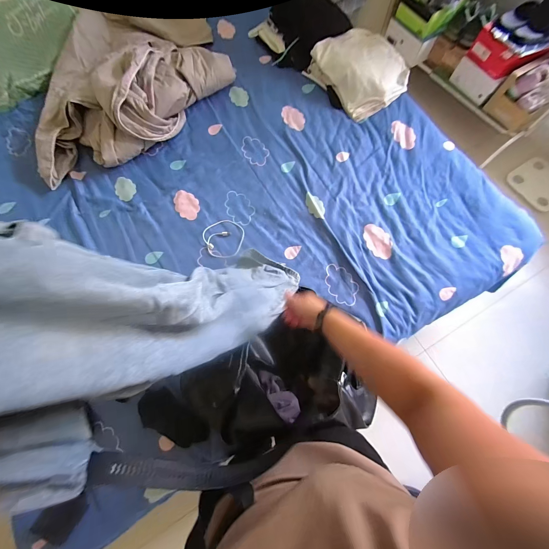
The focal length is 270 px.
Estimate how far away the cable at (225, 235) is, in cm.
89.8
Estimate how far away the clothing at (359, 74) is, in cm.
103.3
